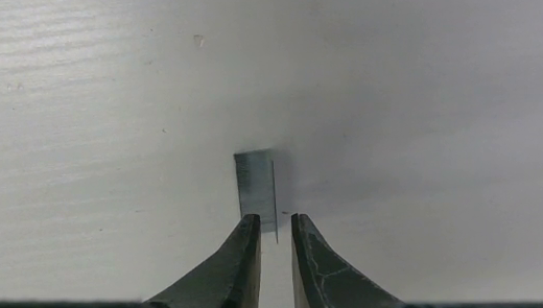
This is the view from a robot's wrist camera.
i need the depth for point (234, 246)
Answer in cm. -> 11.0 centimeters
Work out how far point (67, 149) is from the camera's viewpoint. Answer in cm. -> 14.2 centimeters
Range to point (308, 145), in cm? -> 15.5 centimeters
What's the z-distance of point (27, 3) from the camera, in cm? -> 12.0 centimeters
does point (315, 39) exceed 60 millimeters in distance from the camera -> Yes
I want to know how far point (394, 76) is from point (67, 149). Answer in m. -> 0.107 meters
